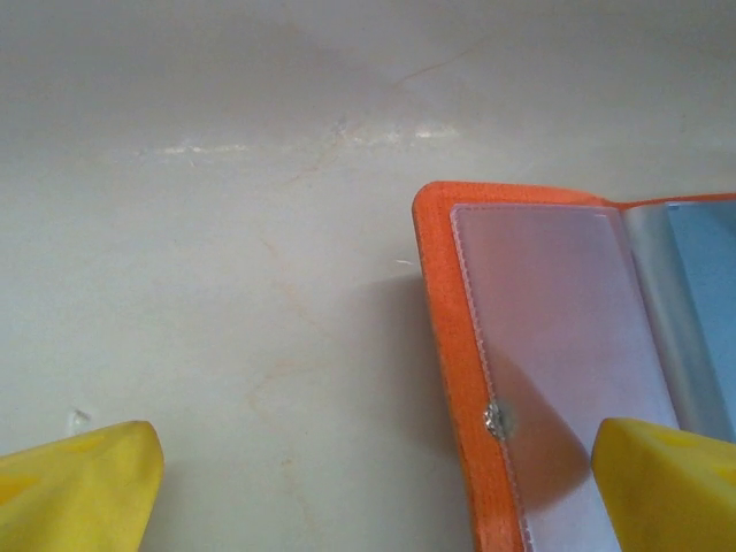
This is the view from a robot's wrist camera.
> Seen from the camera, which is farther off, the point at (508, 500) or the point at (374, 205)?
the point at (374, 205)
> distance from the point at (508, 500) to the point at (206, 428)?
approximately 70 millimeters
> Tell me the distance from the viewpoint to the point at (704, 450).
approximately 73 millimeters
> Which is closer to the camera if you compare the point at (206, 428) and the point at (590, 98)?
the point at (206, 428)
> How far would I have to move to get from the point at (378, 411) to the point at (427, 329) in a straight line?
approximately 25 millimeters
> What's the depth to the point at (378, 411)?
approximately 115 millimeters
